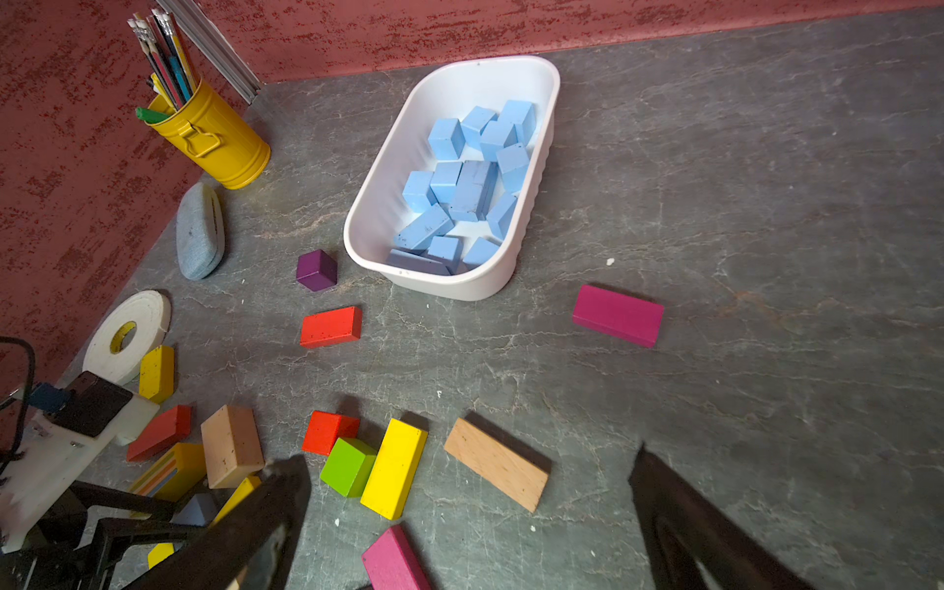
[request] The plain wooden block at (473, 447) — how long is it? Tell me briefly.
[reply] Looks like 7.3 cm.
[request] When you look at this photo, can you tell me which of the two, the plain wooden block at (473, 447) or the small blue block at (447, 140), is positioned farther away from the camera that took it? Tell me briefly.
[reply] The small blue block lies farther out.
